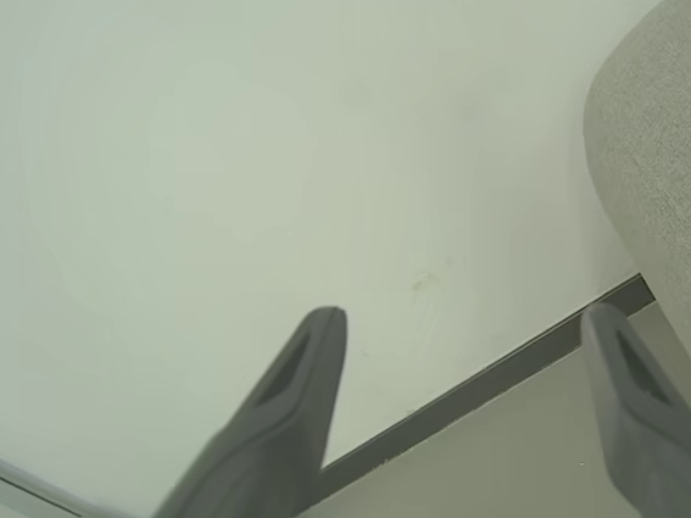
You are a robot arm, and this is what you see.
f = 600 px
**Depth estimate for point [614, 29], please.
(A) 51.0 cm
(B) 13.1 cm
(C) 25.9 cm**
(A) 51.0 cm

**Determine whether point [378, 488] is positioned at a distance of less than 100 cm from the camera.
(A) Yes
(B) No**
(A) Yes

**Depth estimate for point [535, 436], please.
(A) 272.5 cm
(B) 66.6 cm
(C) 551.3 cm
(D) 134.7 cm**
(B) 66.6 cm

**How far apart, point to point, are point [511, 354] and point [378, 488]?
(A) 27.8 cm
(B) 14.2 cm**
(A) 27.8 cm

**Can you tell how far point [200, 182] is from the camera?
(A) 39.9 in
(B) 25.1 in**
(B) 25.1 in

